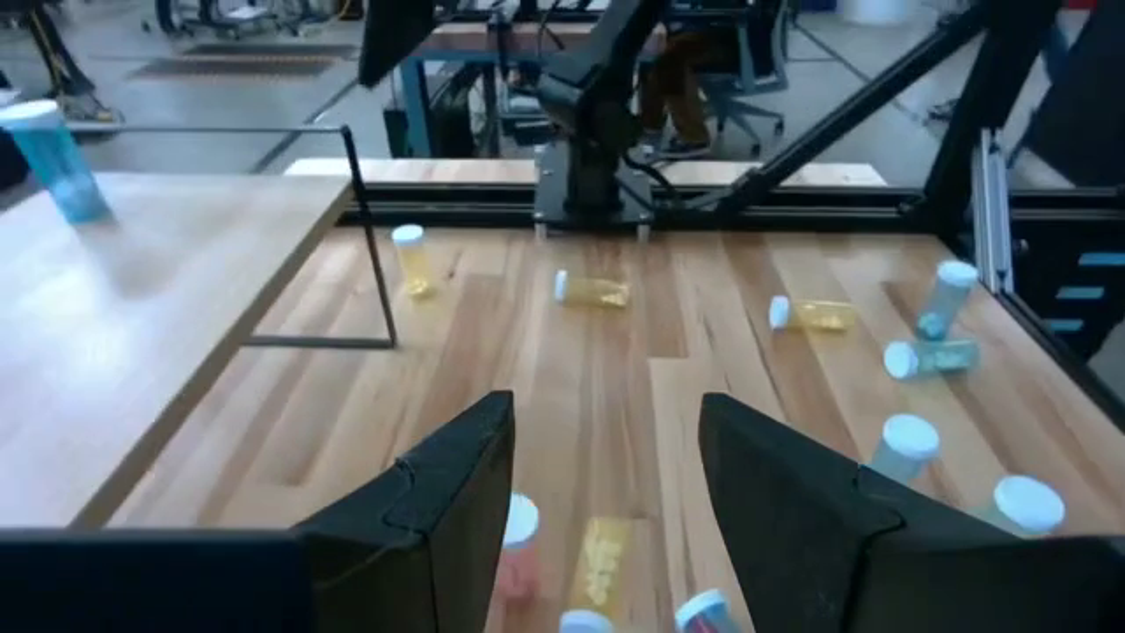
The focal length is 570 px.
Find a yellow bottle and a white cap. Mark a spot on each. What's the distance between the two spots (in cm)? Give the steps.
Yellow bottle: pixel (814, 315), depth ≈ 46.6 cm
White cap: pixel (1025, 498), depth ≈ 27.0 cm
Gap in the image plane ≈ 9.1 cm
Depth gap = 46.6 - 27.0 = 19.6 cm
Distance = sqrt(gap in the image plane^2 + depth gap^2) = sqrt(9.1^2 + 19.6^2) = 21.6 cm
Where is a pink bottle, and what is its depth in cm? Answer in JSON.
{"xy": [517, 570], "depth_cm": 29.0}
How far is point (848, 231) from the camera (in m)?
0.584
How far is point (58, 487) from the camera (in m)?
0.180
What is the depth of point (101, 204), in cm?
33.1
